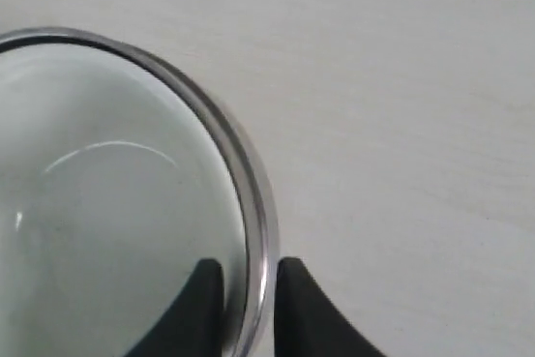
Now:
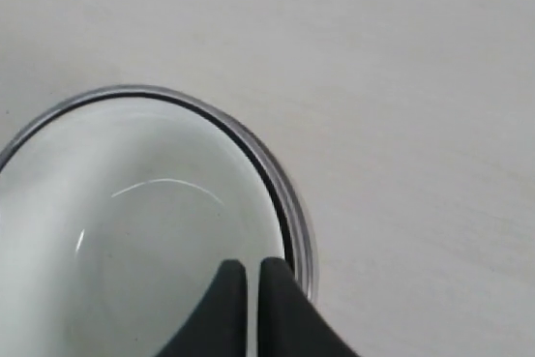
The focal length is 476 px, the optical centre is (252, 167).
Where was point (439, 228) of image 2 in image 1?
[425, 172]
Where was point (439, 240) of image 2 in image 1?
[425, 185]
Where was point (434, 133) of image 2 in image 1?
[415, 60]
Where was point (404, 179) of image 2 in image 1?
[382, 118]
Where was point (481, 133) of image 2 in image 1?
[469, 55]
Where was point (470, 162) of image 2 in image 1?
[458, 91]
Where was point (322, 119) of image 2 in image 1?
[285, 57]
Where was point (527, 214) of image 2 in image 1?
[527, 146]
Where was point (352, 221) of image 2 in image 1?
[326, 171]
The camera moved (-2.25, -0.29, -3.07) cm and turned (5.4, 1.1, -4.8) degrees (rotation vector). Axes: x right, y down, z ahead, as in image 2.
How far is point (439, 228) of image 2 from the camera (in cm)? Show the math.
Match in image 1: (425, 172)
Lens distortion: small
With the camera's turn undone = (425, 172) rotated by (-5.4, -1.1, 4.8) degrees = (413, 231)
Shift in x = 413 - 439 = -26 px
Pixels from centre = 413 - 252 = 161 px
Depth = (focal length * move right - pixels from centre * move ahead) / shift = (476 * (-2.25) - 161 * (-3.07)) / (-26) = (-1071 - (-494.27)) / (-26) = -576.73 / (-26) = 22.2 cm
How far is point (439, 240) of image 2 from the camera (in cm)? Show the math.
Match in image 1: (425, 185)
Lens distortion: small
With the camera's turn undone = (425, 185) rotated by (-5.4, -1.1, 4.8) degrees = (412, 244)
Shift in x = 412 - 439 = -27 px
Pixels from centre = 412 - 252 = 160 px
Depth = (focal length * move right - pixels from centre * move ahead) / shift = (476 * (-2.25) - 160 * (-3.07)) / (-27) = (-1071 - (-491.2)) / (-27) = -579.8 / (-27) = 21.5 cm
